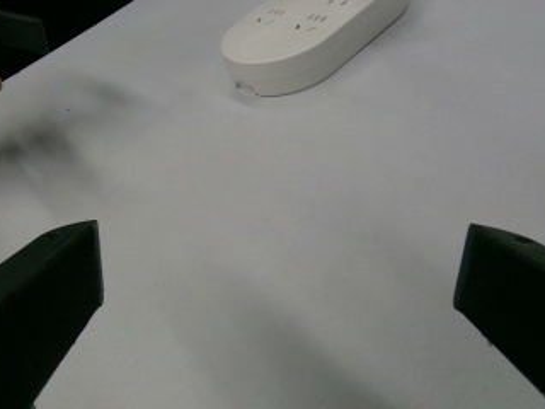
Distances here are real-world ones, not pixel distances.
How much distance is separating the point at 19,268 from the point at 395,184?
0.596 ft

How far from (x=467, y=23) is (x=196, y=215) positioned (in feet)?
0.788

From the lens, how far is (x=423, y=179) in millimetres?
203

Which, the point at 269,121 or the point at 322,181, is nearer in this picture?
the point at 322,181

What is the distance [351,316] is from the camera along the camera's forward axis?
16.7 cm

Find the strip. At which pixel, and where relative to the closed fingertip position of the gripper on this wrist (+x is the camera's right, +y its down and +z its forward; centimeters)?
(309, 40), offset (2.7, -12.4, 15.4)

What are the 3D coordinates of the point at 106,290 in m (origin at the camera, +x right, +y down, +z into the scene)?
(-0.097, 0.050, 0.208)

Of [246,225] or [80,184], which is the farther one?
[80,184]

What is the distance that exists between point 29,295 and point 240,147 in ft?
0.676

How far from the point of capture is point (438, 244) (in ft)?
0.583

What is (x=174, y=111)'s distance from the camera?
1.022 ft

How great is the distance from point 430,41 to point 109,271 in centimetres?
27.2

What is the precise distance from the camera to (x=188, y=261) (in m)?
0.207

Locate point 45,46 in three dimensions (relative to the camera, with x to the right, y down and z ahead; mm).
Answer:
(-178, -124, 274)

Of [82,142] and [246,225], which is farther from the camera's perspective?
[82,142]

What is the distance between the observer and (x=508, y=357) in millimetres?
81

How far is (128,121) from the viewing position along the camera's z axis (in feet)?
1.052

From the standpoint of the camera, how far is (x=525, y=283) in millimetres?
78
